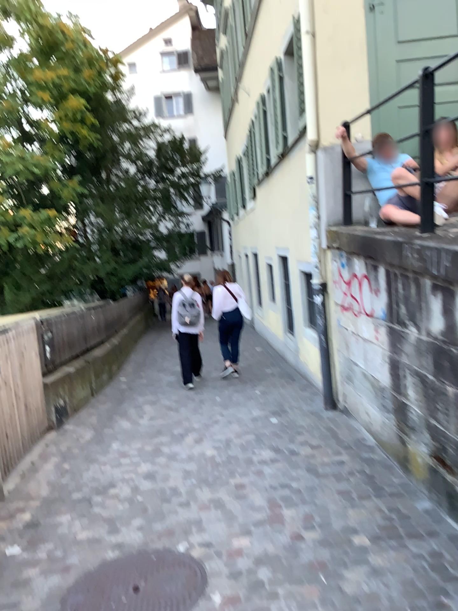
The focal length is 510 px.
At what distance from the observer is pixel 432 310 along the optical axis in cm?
285

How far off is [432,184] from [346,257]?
1.52 metres

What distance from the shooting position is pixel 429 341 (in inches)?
115

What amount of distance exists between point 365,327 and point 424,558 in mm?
1917

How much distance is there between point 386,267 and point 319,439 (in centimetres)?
177

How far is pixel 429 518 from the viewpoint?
2904 millimetres

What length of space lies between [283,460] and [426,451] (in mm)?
1302

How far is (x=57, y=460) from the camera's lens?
4637 mm

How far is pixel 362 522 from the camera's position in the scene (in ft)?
9.63

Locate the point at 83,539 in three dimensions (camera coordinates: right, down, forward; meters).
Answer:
(-0.89, 1.49, 3.13)

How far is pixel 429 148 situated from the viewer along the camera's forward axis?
3066 millimetres

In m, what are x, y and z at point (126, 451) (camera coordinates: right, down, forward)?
(-0.95, 1.42, 4.72)

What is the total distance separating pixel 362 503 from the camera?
10.4 ft

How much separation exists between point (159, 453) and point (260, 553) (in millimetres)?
1979

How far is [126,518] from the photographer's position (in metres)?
3.36

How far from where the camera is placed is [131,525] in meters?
3.25

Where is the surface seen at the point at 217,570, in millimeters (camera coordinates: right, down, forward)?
(-57, 1415, 2645)
